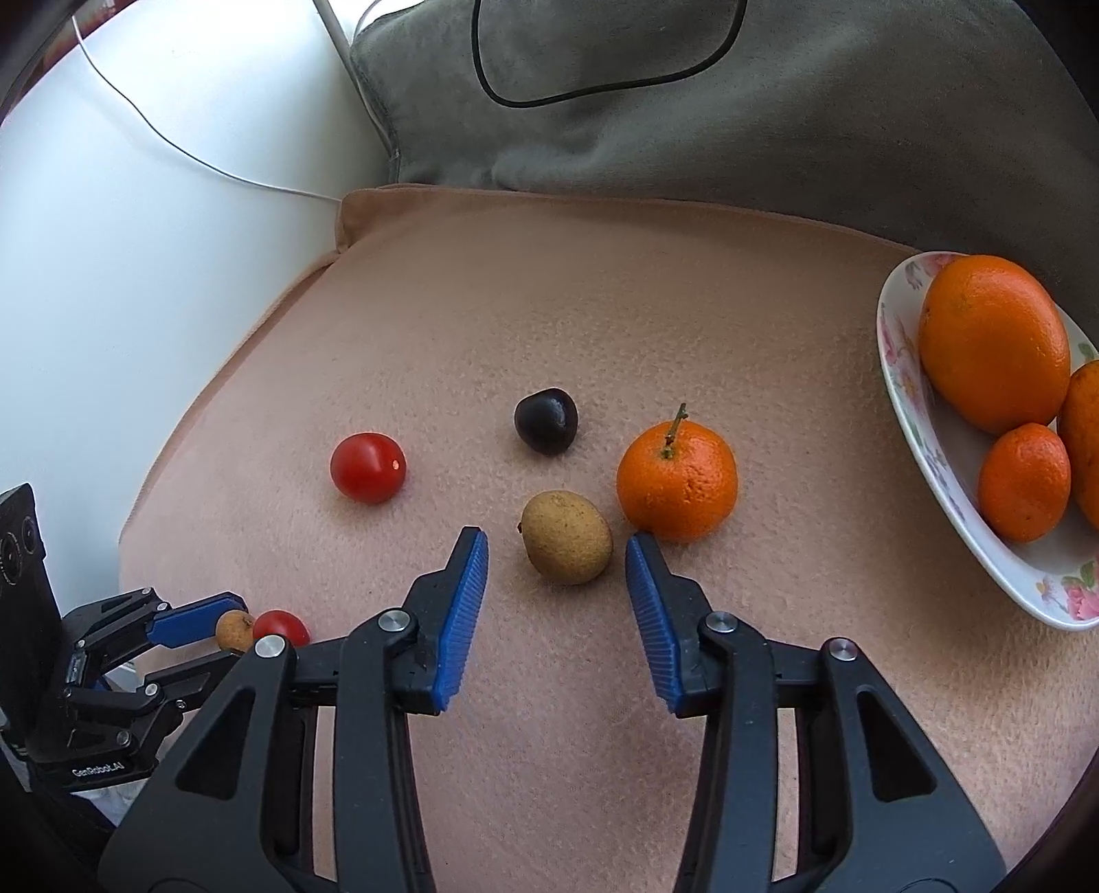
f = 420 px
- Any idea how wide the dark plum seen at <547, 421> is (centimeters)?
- 2.3 centimeters
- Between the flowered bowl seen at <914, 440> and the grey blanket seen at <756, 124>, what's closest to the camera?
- the flowered bowl
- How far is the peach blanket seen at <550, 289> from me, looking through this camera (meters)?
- 0.216 meters
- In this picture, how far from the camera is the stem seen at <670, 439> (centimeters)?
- 11.7 centimeters
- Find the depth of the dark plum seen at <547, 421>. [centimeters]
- 15.2 centimeters
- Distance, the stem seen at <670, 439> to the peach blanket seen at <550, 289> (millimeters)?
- 130 millimeters
